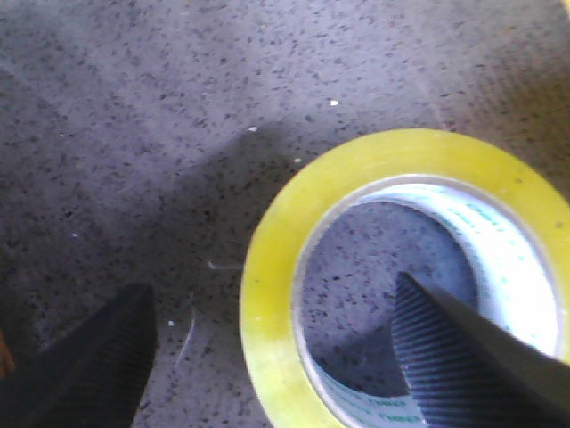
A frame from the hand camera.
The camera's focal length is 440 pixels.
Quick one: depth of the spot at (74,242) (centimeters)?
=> 17.3 centimeters.
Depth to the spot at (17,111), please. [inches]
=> 7.1 inches.
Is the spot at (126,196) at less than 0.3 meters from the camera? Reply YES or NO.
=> YES.
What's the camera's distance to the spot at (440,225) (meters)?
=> 0.173 meters.
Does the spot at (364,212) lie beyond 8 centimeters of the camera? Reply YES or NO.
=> YES.
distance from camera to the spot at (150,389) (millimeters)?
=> 166 millimeters.
